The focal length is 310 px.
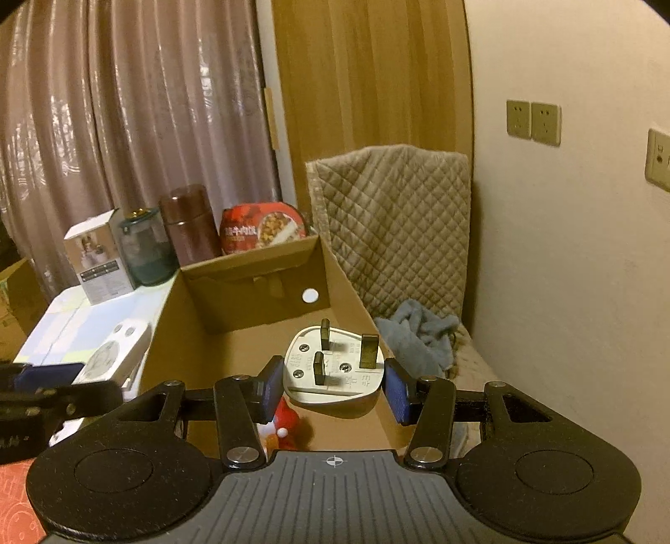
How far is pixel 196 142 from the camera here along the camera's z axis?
1270 millimetres

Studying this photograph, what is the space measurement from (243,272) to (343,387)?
13.39 inches

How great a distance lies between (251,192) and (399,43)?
109.4 cm

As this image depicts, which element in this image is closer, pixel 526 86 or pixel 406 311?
pixel 526 86

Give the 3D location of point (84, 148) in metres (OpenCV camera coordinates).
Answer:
(-1.264, -0.723, 1.095)

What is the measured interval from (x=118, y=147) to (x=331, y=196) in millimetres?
1218

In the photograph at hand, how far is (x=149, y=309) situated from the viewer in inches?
22.06

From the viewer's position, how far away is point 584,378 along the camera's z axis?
0.509 meters

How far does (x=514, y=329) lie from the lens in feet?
2.482

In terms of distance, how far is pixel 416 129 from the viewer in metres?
0.691

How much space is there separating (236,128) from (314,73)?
886 mm

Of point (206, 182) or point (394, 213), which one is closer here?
point (394, 213)

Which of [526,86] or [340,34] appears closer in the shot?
[526,86]

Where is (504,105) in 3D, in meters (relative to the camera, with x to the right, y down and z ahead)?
(0.407, -0.441, 0.571)

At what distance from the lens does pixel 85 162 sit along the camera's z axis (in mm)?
1131

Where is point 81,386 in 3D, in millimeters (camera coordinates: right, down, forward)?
(-126, 48, 114)

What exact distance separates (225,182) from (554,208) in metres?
1.335

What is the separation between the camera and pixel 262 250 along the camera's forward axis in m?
0.425

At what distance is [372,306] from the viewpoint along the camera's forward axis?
80.4 centimetres

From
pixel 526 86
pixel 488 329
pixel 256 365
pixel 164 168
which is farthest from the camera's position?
pixel 164 168

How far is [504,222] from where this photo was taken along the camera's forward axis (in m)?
0.716

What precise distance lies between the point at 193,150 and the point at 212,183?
0.193 metres

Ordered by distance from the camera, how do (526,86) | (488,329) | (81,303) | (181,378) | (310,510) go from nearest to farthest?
(310,510) < (181,378) < (526,86) < (81,303) < (488,329)
